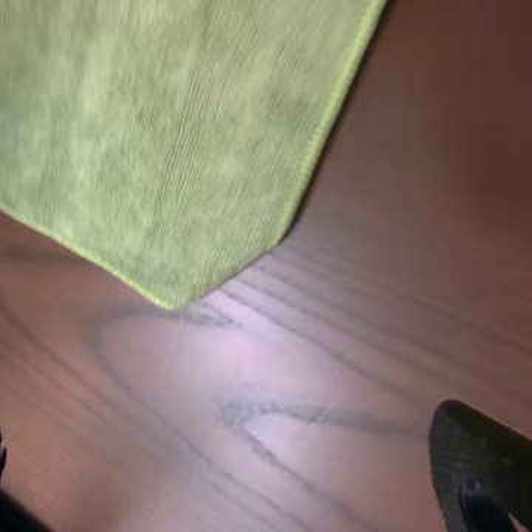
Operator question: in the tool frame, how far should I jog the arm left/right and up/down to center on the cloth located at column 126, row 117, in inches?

1.6 left; 1.5 up

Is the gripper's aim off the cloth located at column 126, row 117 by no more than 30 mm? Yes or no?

No

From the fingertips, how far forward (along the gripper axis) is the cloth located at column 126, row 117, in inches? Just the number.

6.8

